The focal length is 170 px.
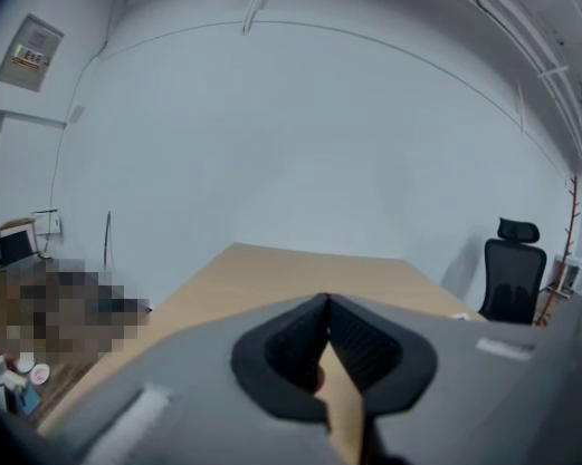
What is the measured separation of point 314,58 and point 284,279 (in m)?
1.065

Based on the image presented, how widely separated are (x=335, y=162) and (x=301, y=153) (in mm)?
172

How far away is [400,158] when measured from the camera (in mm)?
706

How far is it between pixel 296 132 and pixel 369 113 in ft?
1.279

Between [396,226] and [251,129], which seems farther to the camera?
[396,226]

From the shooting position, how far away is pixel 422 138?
664 millimetres

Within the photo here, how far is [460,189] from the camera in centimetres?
71.1

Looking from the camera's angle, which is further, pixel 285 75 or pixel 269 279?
pixel 285 75

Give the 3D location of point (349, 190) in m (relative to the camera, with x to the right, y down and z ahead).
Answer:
(0.281, -0.206, 0.766)

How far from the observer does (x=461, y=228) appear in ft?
2.537

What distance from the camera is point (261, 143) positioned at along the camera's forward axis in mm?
736

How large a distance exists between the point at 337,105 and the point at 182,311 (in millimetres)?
991

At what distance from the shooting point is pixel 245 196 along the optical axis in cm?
80.4

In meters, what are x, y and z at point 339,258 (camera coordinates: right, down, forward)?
(0.233, 0.130, 0.804)

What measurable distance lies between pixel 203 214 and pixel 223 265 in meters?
0.370

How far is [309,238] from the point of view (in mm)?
834

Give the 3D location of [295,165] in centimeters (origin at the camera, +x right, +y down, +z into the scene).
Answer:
(1.6, -31.5, 75.3)

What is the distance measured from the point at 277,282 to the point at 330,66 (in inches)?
41.10

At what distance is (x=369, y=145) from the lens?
27.69 inches

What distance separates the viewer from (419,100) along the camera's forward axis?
60.5 cm

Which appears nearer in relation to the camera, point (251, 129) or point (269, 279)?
point (269, 279)
